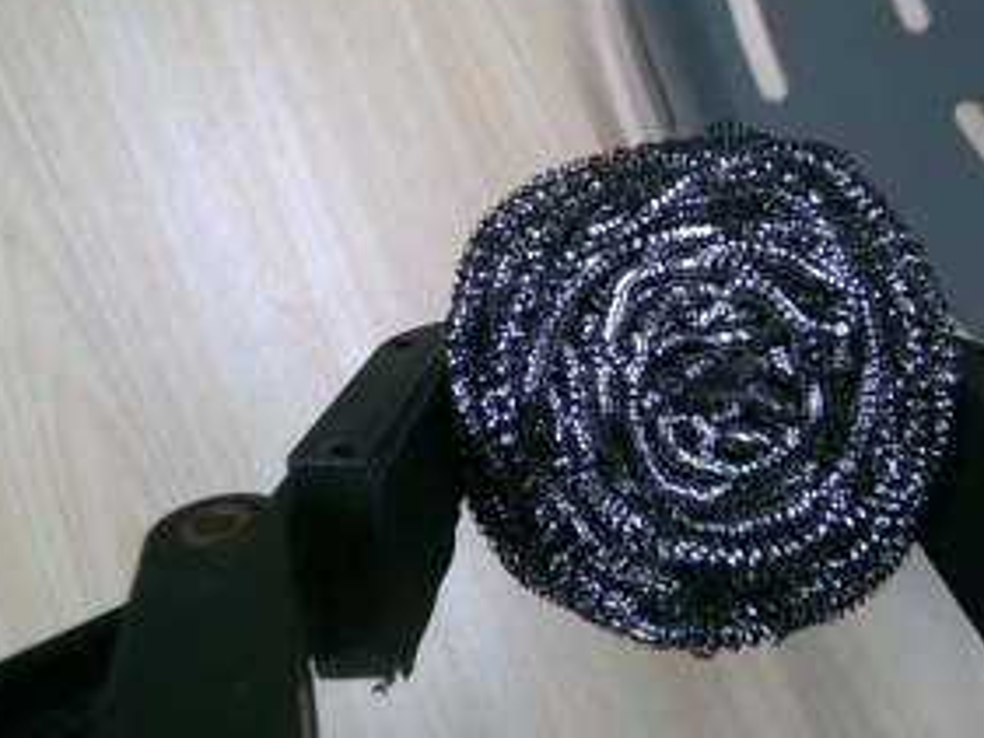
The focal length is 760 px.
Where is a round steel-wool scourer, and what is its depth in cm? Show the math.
Pixel: (702, 348)
Endpoints: (652, 143), (758, 643)
Size in the image = sqrt((758 - 652)^2 + (643 - 143)^2) = 511 px
Real size ≈ 4.6 cm
Depth = focal length * real size / size in the image = 760 * 4.6 / 511 = 6.8 cm
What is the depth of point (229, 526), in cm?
6.4
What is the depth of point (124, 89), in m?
0.20
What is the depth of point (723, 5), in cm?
19.3
